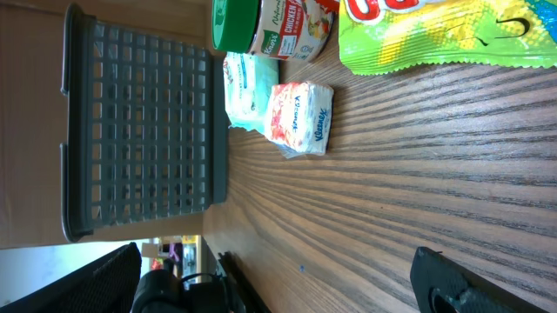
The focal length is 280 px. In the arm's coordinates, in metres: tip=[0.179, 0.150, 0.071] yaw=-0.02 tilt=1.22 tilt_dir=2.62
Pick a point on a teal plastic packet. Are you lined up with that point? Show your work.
Teal plastic packet: pixel (250, 69)
Spot straight below the gripper: (449, 236)
Error right in the picture ≈ -0.207 m
Error up in the picture ≈ 0.137 m
Picture right, in the arm's axes = (cos(yaw), sin(yaw)) = (cos(-0.02), sin(-0.02)) = (1.000, -0.020)
Picture up, in the arm's axes = (-sin(yaw), cos(yaw)) = (0.020, 1.000)
Move = error right · picture right + error up · picture up = -0.207 · (1.000, -0.020) + 0.137 · (0.020, 1.000) = (-0.204, 0.141) m
Target = tip + move = (0.179, 0.150) + (-0.204, 0.141) = (-0.025, 0.291) m
Length of the move = √((-0.204)² + 0.141²) = 0.248 m
Lined up (within 0.02 m)? 0.248 ≥ 0.02, so no
